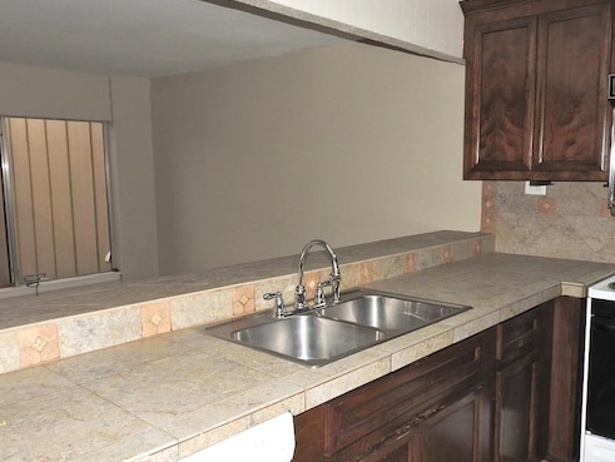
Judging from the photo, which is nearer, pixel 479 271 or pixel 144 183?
pixel 479 271

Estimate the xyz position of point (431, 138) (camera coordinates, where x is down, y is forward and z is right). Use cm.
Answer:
(-54, 329, 73)

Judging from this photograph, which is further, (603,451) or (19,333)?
(603,451)

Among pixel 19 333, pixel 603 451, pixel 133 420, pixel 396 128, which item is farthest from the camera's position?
pixel 396 128

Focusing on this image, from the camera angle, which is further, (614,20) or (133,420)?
(614,20)

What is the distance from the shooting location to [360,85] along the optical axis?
363cm

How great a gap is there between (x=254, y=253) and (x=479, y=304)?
8.77 feet

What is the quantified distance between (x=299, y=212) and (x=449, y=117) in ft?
4.51

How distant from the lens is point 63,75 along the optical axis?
16.4ft

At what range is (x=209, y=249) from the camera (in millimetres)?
4990

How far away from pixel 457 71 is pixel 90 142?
368 centimetres

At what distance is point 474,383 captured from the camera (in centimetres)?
197

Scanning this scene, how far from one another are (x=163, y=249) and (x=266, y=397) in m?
4.45

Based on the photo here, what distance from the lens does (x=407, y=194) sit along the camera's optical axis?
11.3 ft

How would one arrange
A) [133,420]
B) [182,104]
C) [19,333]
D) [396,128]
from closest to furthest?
1. [133,420]
2. [19,333]
3. [396,128]
4. [182,104]

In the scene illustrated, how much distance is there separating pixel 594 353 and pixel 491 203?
3.66ft

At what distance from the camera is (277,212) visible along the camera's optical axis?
4.31m

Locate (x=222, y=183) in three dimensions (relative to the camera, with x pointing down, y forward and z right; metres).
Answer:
(-0.39, 4.77, -0.70)

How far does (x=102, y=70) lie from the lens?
4951 mm

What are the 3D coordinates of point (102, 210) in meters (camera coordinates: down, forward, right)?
(-0.19, 5.52, -1.94)

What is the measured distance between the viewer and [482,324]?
1.95 m

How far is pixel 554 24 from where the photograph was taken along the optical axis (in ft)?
8.55

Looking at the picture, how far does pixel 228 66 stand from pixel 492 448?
3.52 metres
